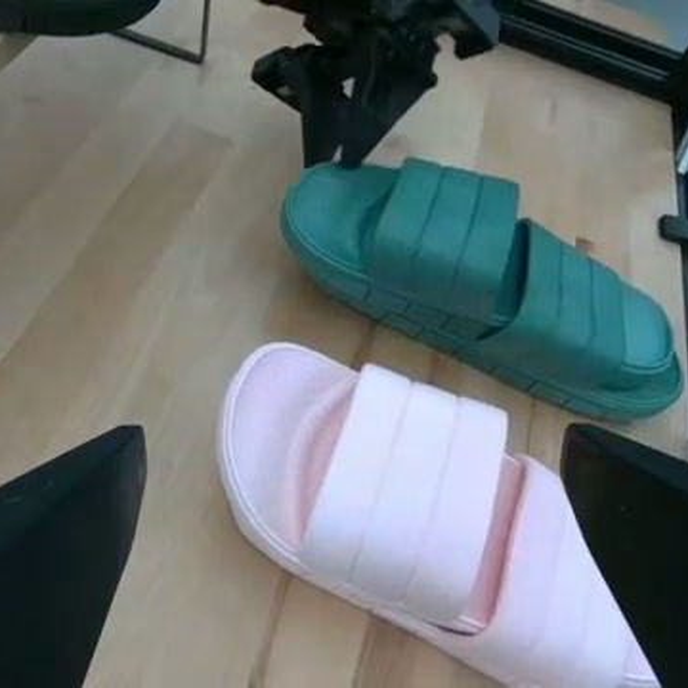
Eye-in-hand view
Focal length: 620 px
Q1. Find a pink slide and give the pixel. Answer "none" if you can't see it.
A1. (425, 486)

